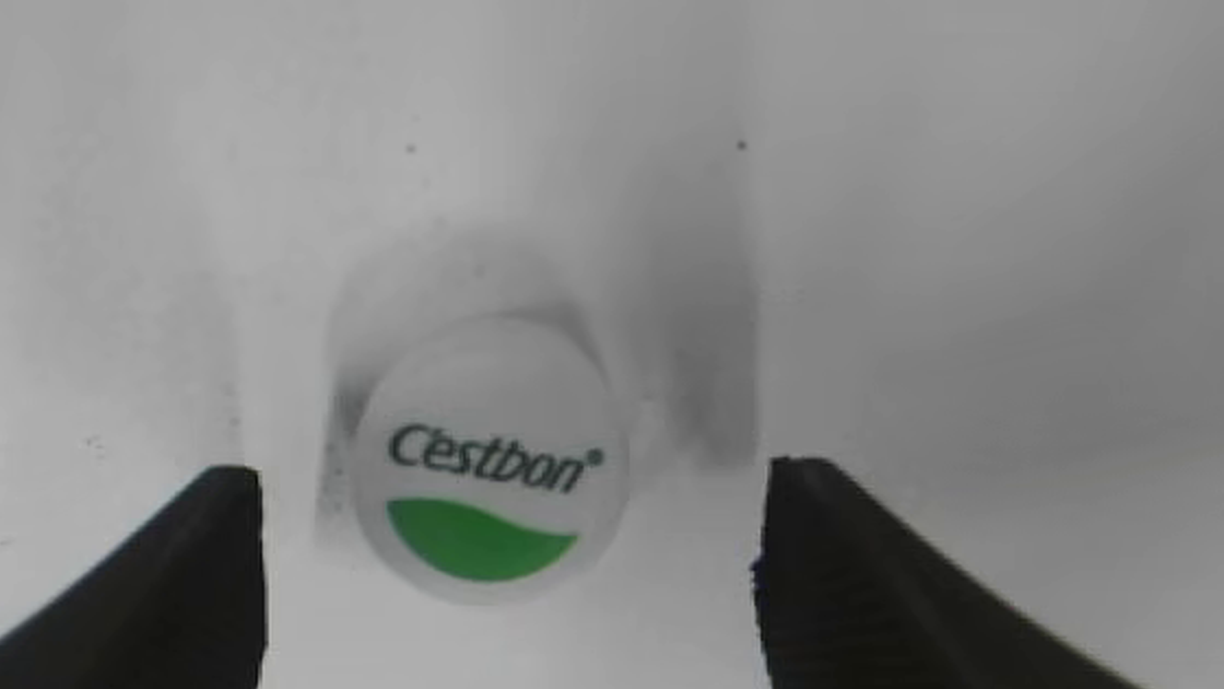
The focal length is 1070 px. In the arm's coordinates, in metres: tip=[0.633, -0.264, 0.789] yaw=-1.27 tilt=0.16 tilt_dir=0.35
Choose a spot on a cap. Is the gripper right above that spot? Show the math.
Cap: pixel (486, 460)
Going straight down, the gripper lands at: (519, 545)
Gap right in the picture ≈ -0.004 m
Gap up in the picture ≈ 0.014 m
Picture right, in the arm's axes = (cos(yaw), sin(yaw)) = (cos(-1.27), sin(-1.27)) = (0.296, -0.955)
Picture up, in the arm's axes = (-sin(yaw), cos(yaw)) = (0.955, 0.296)
Move = gap right × picture right + gap up × picture up = -0.004 × (0.296, -0.955) + 0.014 × (0.955, 0.296) = (0.012, 0.008) m
Goal = tip + move = (0.633, -0.264) + (0.012, 0.008) = (0.645, -0.256) m
Distance to move = √(0.012² + 0.008²) = 0.014 m
Lined up (within 0.02 m)? 0.014 < 0.02, so yes
